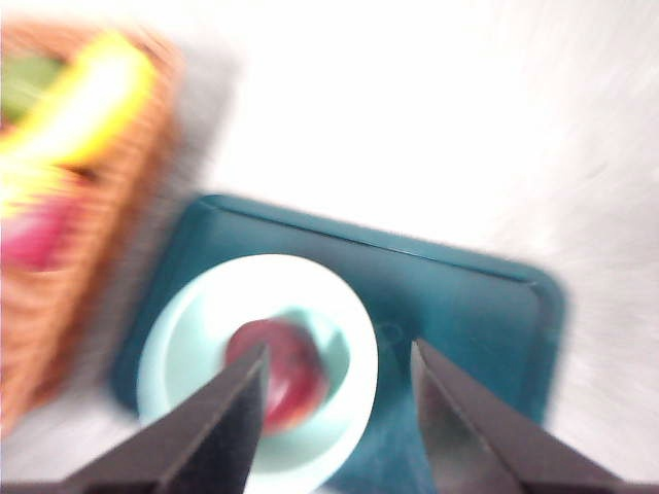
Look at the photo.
Question: Which is closest to the camera between the point at column 363, row 136 and the point at column 579, row 373?
(A) the point at column 579, row 373 (B) the point at column 363, row 136
Answer: (A) the point at column 579, row 373

Question: Range to the point at column 268, row 292?
(A) 294.7 cm (B) 60.9 cm (C) 134.0 cm (D) 27.7 cm
Answer: (D) 27.7 cm

Question: How far is the point at column 81, row 267 located from the point at column 132, row 65?
(A) 13.7 cm (B) 20.1 cm
Answer: (A) 13.7 cm

Question: From where this photo was taken, how far away is the point at column 132, row 65?
(A) 16.8 cm (B) 30.9 cm (C) 9.2 cm (D) 56.6 cm
Answer: (B) 30.9 cm

Question: Quick check: how far is the point at column 288, row 312 from the point at column 493, row 466?
(A) 21.6 cm (B) 32.5 cm
Answer: (A) 21.6 cm

